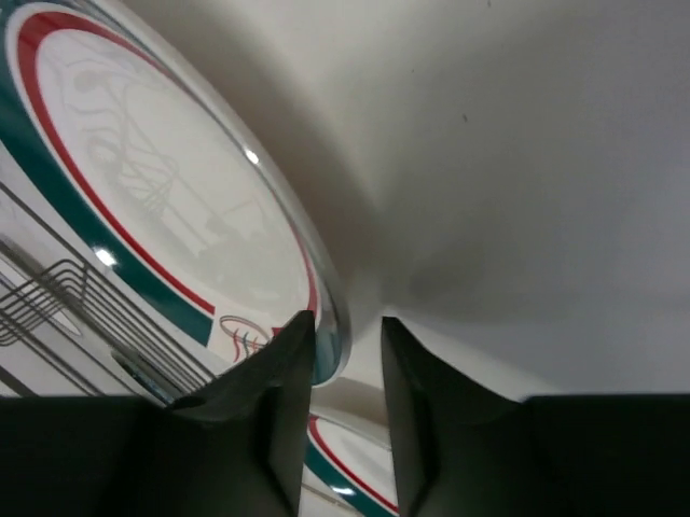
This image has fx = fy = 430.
Prompt: Which is the far one, the point at <188, 223> or the point at <496, 307>?
Response: Looks like the point at <188, 223>.

Prompt: Which is the far one, the point at <415, 321> or the point at <467, 382>?
Response: Looks like the point at <415, 321>.

Prompt: Which is the far one, the point at <369, 363> or the point at <318, 273>?
Response: Looks like the point at <369, 363>.

Prompt: Distance of the point at <605, 295> from the lens in mm?
Response: Depth: 98 millimeters.

